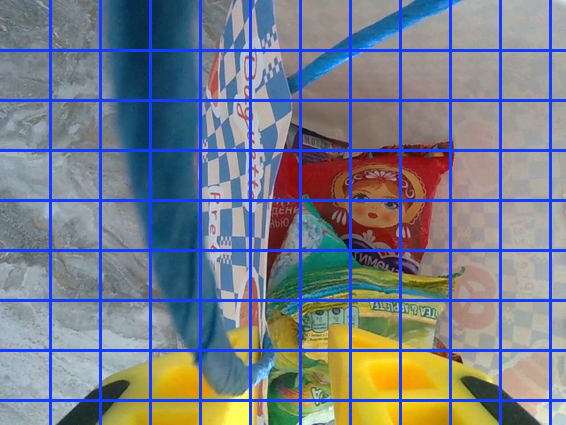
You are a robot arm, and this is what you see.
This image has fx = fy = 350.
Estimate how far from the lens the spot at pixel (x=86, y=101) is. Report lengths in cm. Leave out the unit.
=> 31.6
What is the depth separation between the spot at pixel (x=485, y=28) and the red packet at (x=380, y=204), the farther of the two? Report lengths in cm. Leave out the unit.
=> 6.2
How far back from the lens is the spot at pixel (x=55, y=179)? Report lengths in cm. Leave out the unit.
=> 30.2
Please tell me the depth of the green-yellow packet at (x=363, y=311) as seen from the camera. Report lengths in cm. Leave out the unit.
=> 17.9
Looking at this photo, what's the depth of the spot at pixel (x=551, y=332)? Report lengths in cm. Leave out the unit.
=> 22.6
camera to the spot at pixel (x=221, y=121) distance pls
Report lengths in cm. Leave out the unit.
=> 12.7
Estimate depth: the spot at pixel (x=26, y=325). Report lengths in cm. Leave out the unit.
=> 28.7
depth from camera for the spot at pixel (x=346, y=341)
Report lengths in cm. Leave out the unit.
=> 7.8
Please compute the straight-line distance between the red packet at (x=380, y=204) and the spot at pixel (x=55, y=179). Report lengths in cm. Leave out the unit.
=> 27.7
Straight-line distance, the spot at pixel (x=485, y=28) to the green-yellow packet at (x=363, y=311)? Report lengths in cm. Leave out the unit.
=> 17.0
